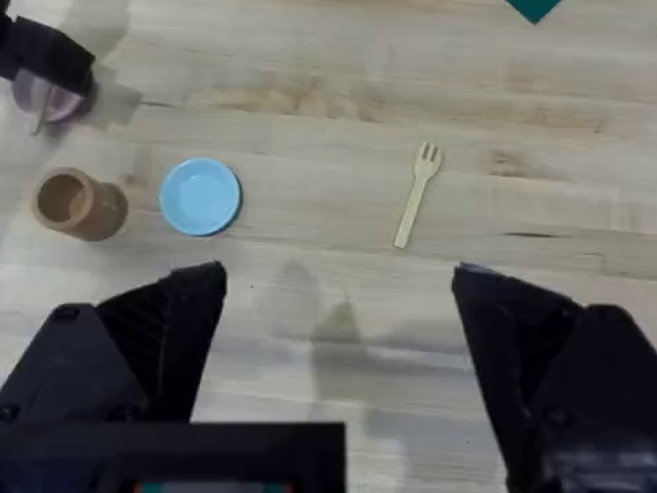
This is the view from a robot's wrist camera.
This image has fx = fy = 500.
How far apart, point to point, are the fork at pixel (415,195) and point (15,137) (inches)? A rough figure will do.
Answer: ~16 inches
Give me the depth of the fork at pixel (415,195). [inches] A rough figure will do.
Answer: ~19 inches
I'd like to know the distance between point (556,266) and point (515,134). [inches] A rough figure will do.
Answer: ~5 inches
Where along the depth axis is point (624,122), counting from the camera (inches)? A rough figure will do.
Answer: ~20 inches
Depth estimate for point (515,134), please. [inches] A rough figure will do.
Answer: ~20 inches
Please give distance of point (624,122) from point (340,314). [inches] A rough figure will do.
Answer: ~14 inches
